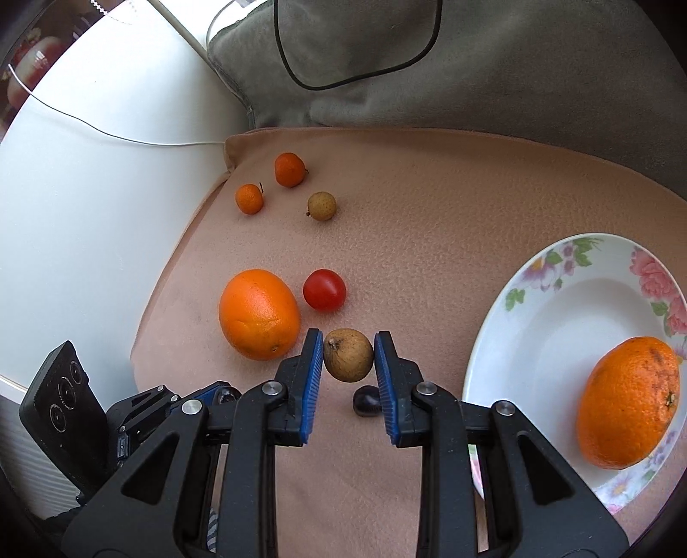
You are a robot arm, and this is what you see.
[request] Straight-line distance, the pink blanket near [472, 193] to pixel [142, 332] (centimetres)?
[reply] Roughly 48.2 cm.
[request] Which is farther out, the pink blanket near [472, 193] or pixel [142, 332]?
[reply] The more distant is pixel [142, 332].
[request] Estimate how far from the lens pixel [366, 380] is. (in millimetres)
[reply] It's roughly 170 mm from the lens.
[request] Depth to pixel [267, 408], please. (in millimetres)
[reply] 70 mm, roughly.
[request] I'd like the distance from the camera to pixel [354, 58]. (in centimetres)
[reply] Roughly 18.4 cm.
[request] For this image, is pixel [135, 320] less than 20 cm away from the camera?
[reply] No.
